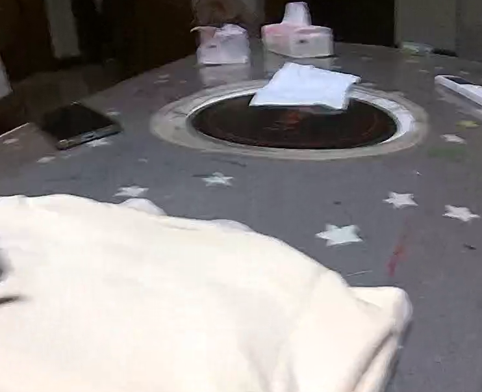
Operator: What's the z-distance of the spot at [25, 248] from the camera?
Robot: It's about 0.219 m away.
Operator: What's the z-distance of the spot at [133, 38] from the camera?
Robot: It's about 3.856 m away.
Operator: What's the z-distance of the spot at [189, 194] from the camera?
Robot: It's about 0.365 m away.
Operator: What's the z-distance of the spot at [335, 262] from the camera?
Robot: It's about 0.276 m away.
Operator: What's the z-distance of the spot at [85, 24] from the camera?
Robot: It's about 4.429 m away.
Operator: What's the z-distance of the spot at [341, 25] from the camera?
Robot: It's about 4.616 m away.
